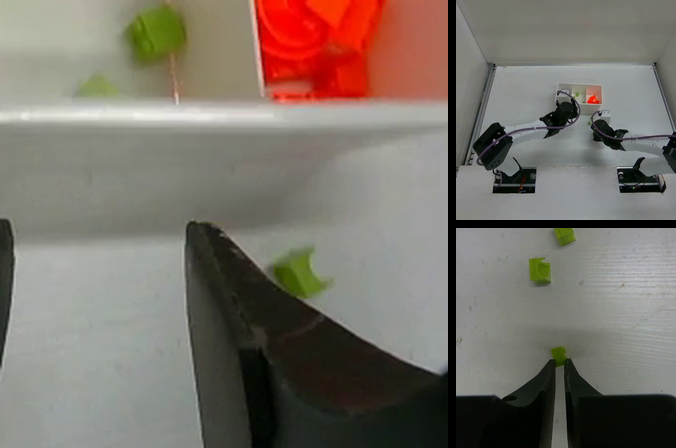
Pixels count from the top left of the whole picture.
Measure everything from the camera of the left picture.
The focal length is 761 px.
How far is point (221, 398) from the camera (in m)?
0.094
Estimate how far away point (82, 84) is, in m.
0.277
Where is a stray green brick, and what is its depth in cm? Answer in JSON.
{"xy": [297, 272], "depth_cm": 27.9}
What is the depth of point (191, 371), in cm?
27.3
